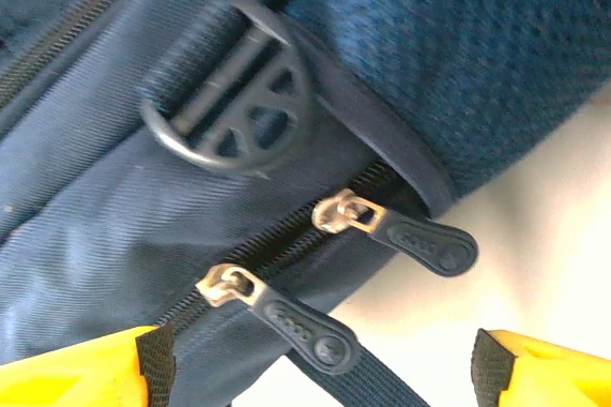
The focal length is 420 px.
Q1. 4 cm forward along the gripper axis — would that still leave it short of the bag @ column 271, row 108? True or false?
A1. False

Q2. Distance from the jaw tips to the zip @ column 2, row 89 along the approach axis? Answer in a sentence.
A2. The remaining forward travel before the fingers are even with the zip @ column 2, row 89 is 5.3 cm.

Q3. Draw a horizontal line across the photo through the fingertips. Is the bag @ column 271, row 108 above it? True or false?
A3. True.

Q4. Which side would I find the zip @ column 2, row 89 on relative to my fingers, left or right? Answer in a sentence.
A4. Relative to the end effector, the zip @ column 2, row 89 falls on the left.

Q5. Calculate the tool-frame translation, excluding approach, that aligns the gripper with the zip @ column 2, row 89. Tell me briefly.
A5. You'd move 9.4 cm to the left and 4.6 cm up.

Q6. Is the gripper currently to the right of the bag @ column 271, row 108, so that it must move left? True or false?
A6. True

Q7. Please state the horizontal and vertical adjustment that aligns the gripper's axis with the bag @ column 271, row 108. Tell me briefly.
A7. It's 1.1 cm to the left and 5.0 cm up.

